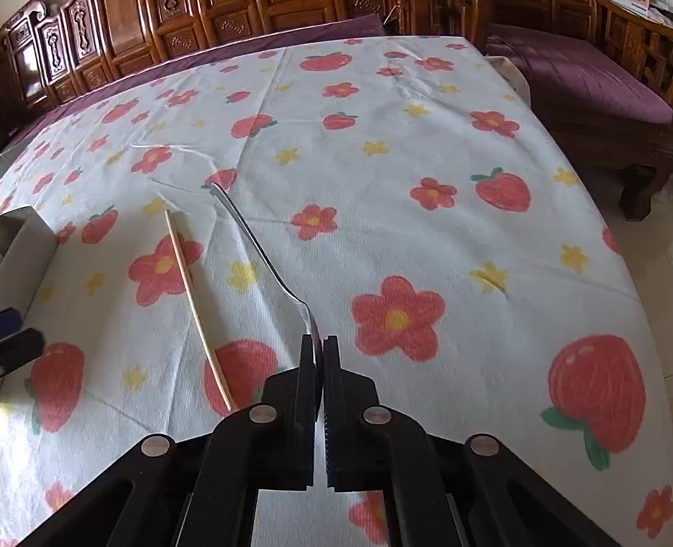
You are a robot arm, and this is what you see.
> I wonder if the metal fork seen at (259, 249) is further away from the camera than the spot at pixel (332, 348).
Yes
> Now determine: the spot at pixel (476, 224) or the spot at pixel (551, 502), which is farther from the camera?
The spot at pixel (476, 224)
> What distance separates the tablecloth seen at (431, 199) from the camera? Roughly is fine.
250 millimeters
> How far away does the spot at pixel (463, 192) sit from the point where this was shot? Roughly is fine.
250 millimeters
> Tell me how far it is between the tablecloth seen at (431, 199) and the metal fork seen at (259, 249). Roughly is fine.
133 millimeters
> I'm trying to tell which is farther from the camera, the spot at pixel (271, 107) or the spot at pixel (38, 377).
The spot at pixel (271, 107)
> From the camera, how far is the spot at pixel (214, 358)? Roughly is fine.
195 millimeters
